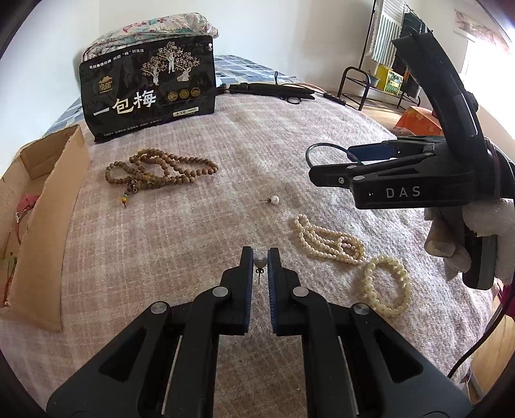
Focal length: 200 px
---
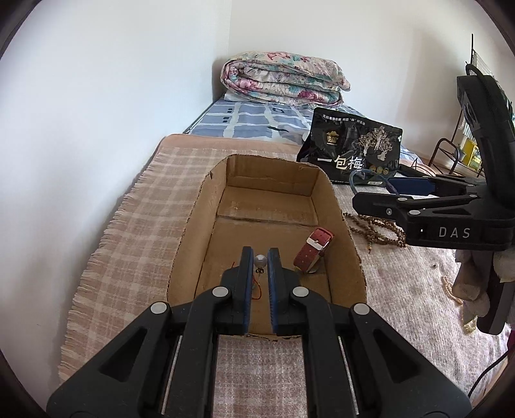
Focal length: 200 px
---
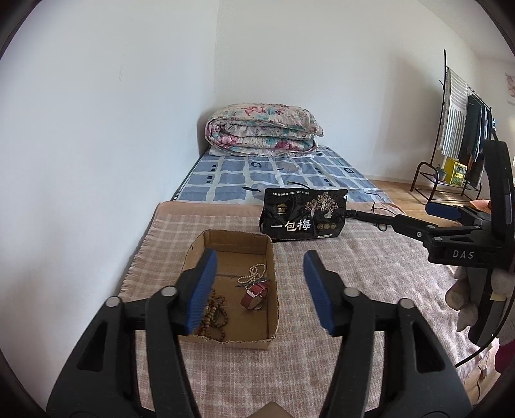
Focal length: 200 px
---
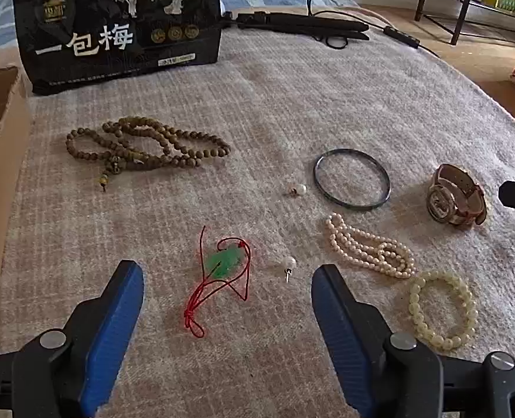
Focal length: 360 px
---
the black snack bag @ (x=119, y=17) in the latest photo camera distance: 0.337 m
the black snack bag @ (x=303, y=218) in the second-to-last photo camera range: 0.518 m
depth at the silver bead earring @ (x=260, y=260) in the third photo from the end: 0.145 m
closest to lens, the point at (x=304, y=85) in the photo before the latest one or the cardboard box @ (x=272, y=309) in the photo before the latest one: the cardboard box @ (x=272, y=309) in the photo before the latest one
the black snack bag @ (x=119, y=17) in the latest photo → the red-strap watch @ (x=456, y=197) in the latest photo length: 0.392 m
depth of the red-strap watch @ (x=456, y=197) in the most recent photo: 0.294 m
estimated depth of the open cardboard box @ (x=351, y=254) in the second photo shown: 0.190 m
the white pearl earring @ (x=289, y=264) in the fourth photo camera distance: 0.238 m
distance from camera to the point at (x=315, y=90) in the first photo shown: 0.545 m
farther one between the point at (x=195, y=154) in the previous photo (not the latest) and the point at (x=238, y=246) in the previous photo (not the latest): the point at (x=195, y=154) in the previous photo (not the latest)
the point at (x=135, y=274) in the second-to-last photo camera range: 0.376 m
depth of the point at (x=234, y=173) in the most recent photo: 0.291 m
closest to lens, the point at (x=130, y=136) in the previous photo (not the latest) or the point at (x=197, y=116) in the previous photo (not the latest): the point at (x=130, y=136) in the previous photo (not the latest)
